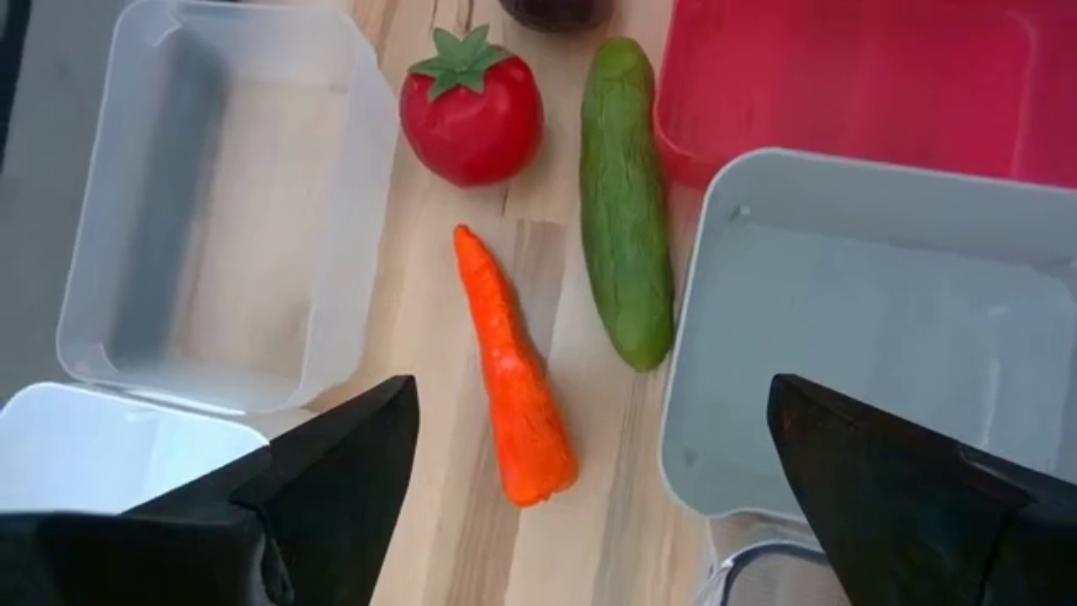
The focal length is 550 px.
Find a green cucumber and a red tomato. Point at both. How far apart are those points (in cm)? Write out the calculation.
Green cucumber: pixel (623, 201), depth ≈ 24.7 cm
Red tomato: pixel (472, 115), depth ≈ 23.9 cm
Offset in the image plane ≈ 7.7 cm
Depth offset = 24.7 − 23.9 = 0.8 cm
Straight-line distance = √(offset in the image plane² + depth offset²) = √(7.7² + 0.8²) = 7.7 cm
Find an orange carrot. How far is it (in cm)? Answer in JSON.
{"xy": [512, 379], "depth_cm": 26.1}
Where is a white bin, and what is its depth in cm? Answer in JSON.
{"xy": [101, 446], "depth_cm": 26.6}
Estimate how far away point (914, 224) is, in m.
0.237
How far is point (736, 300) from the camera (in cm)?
27.4
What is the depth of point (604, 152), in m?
0.253
